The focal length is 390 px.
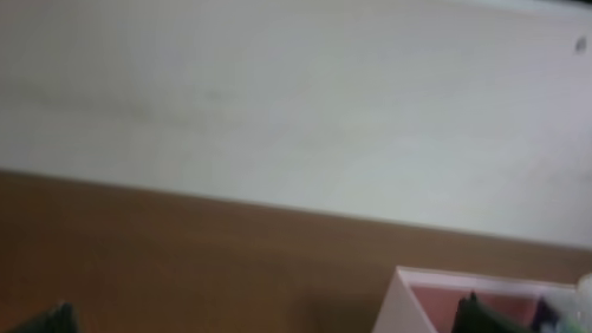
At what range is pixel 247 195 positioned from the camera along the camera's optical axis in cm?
64.8

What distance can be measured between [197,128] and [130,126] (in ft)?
0.347

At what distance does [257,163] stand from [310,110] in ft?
0.397

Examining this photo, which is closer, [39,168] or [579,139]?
[39,168]

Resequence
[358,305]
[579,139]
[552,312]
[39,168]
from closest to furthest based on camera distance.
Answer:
[552,312], [358,305], [39,168], [579,139]

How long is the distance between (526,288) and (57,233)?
1.737 ft

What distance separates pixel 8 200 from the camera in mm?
509

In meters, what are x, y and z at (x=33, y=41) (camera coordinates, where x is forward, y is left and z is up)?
(0.535, 0.381, 0.182)

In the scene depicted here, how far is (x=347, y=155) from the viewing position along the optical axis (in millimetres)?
643

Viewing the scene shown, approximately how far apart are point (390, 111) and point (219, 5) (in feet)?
1.001

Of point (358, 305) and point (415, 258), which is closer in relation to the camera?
point (358, 305)

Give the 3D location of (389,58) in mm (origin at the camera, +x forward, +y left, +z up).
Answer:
(599, -139, 163)

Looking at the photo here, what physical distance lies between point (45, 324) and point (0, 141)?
655 mm

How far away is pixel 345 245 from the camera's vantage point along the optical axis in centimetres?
57.8

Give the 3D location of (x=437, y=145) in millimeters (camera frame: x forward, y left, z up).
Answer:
(654, -233, 33)

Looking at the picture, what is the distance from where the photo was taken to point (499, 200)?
0.700 meters

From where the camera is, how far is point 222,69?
1.893 feet

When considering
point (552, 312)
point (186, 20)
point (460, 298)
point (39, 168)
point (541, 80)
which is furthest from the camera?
point (541, 80)

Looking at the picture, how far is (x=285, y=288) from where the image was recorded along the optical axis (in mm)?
448

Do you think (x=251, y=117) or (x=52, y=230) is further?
(x=251, y=117)

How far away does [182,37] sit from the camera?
55.7cm

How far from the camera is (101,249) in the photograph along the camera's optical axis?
0.447 metres

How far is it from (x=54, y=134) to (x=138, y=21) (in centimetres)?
22.3
